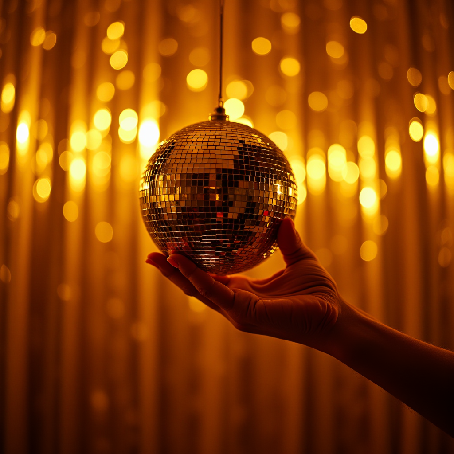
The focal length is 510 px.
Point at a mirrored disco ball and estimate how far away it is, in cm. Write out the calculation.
Position in the image: (217, 195)
Endpoints: (141, 185), (295, 206)
Apparent size = sqrt((295 - 141)**2 + (206 - 185)**2) = 155 px
Real size ~ 14.3 cm
Depth = focal length * real size / apparent size = 510 * 14.3 / 155 = 47.1 cm
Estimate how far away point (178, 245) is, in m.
0.486
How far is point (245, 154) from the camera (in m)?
0.469
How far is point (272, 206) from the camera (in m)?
0.478
